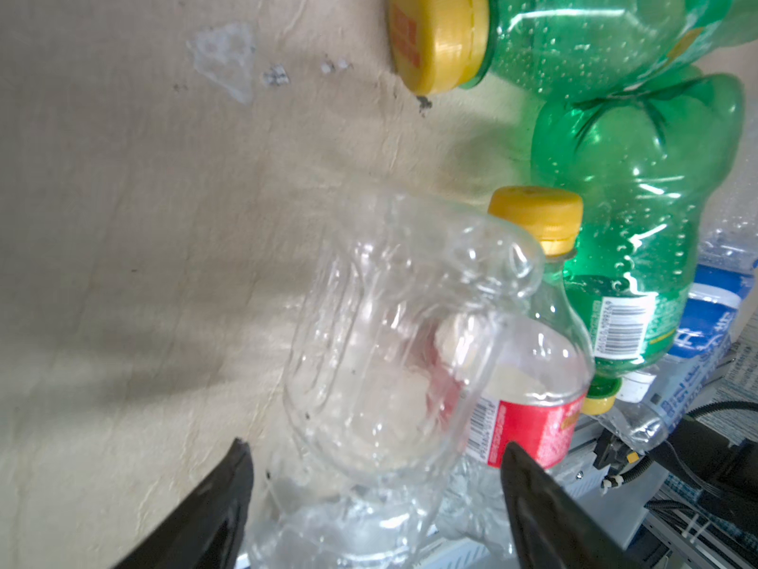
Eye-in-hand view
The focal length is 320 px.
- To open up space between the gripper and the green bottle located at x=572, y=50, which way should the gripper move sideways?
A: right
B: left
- B
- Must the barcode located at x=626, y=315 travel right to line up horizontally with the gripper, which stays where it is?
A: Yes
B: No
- B
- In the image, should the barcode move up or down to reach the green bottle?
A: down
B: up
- B
